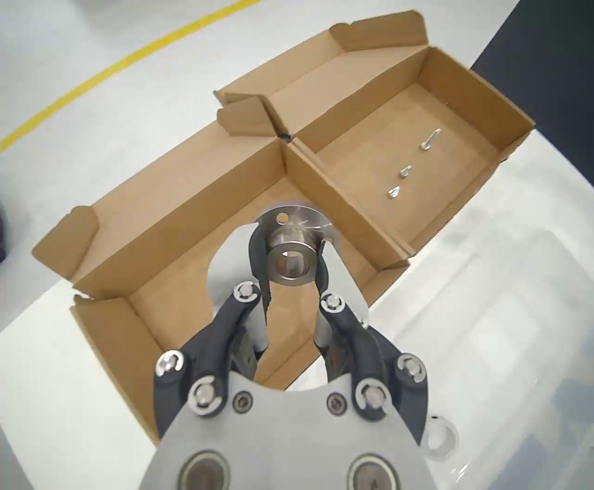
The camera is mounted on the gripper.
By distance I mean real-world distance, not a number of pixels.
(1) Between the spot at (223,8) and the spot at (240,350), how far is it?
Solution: 226.6 centimetres
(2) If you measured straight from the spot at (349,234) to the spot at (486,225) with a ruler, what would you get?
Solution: 22.3 centimetres
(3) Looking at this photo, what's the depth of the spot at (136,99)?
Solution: 124.3 centimetres
